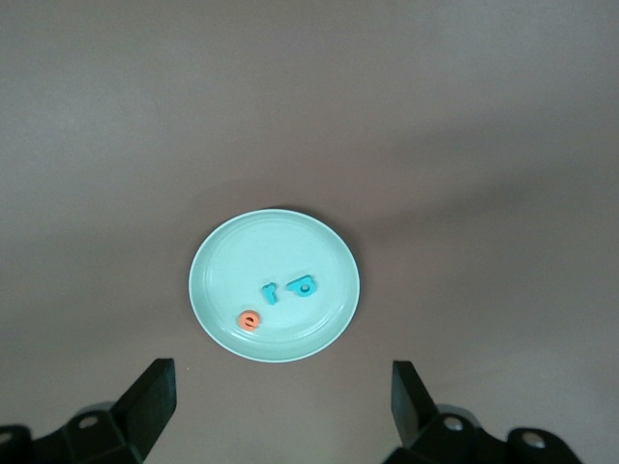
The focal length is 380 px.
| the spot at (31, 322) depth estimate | 0.46 meters |
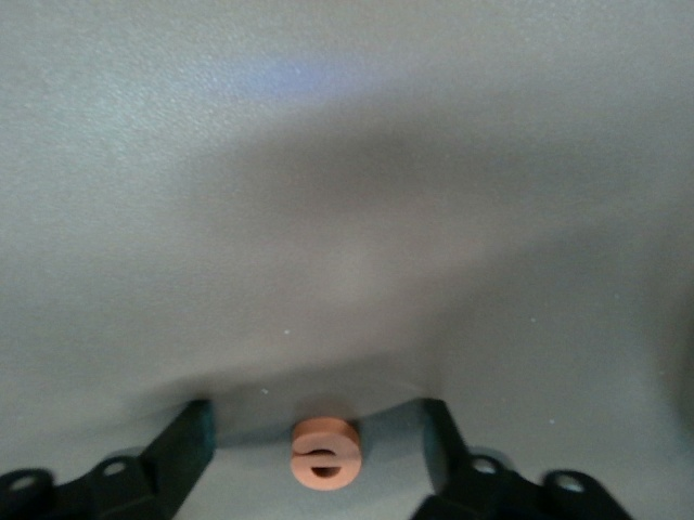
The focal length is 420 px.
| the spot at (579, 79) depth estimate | 0.12 meters |
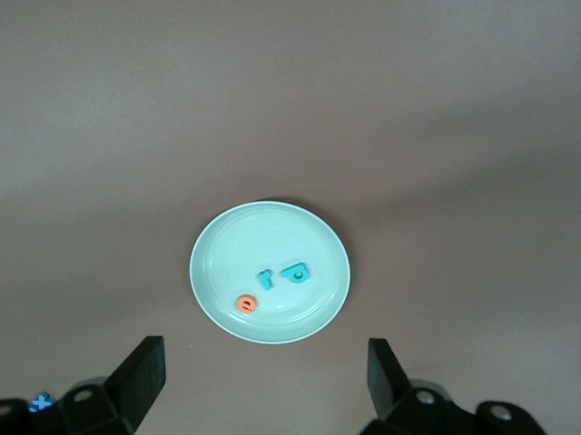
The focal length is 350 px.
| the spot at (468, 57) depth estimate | 0.37 meters |
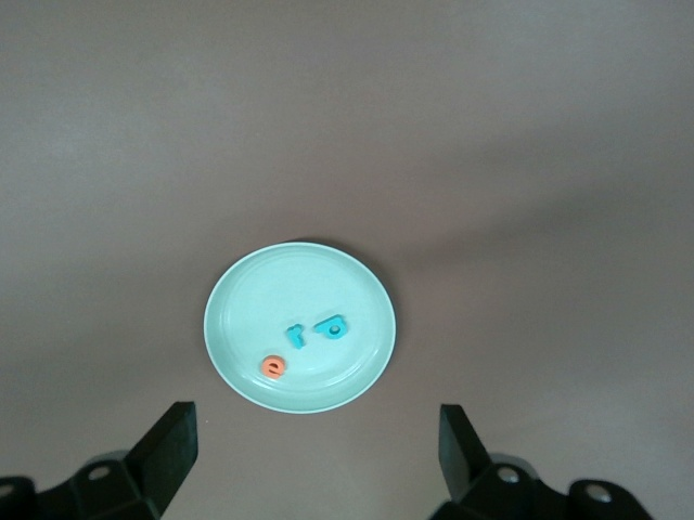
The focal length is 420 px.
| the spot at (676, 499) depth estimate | 0.55 meters |
